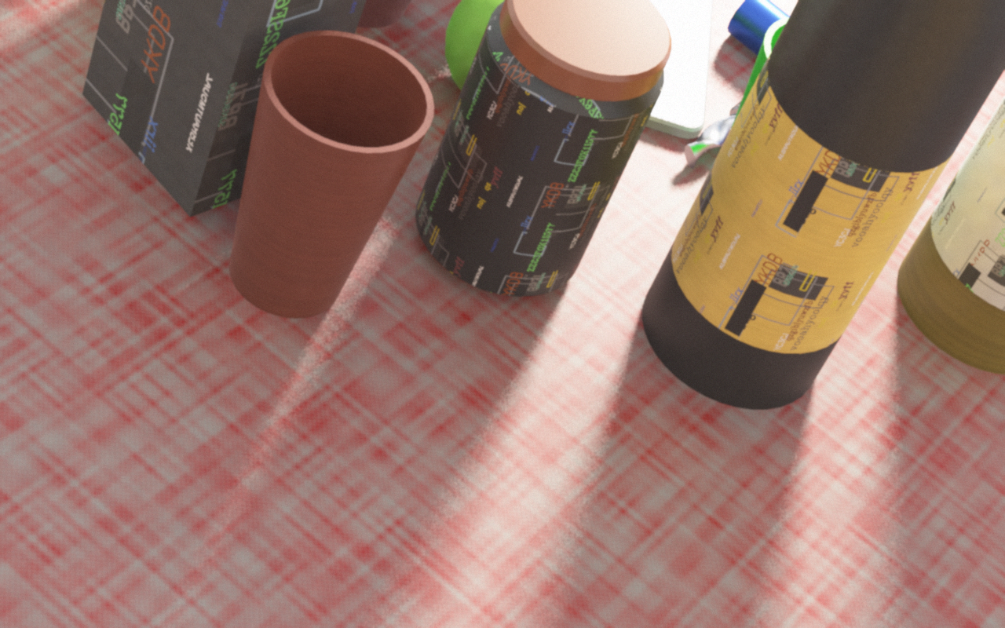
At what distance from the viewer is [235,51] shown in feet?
3.19

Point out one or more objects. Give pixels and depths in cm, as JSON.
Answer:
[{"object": "jar", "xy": [541, 139], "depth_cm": 99.3}]

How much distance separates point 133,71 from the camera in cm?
103.4

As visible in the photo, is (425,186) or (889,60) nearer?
(889,60)

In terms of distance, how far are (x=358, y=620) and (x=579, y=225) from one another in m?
0.22

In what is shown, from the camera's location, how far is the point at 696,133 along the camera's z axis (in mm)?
1182

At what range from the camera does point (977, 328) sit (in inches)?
44.01

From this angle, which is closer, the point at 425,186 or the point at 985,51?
the point at 985,51

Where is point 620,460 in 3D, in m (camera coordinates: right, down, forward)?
(0.052, 0.064, 1.022)

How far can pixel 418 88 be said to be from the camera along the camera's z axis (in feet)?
3.19

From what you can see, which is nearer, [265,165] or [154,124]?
[265,165]

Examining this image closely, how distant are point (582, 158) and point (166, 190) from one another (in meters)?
0.19

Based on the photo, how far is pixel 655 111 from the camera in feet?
3.87

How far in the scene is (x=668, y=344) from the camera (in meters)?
1.06

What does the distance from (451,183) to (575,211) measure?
0.06 metres

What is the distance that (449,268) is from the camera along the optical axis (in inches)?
41.67

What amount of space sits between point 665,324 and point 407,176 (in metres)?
0.14

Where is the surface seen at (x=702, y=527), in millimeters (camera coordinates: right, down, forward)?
(86, 92, 1010)
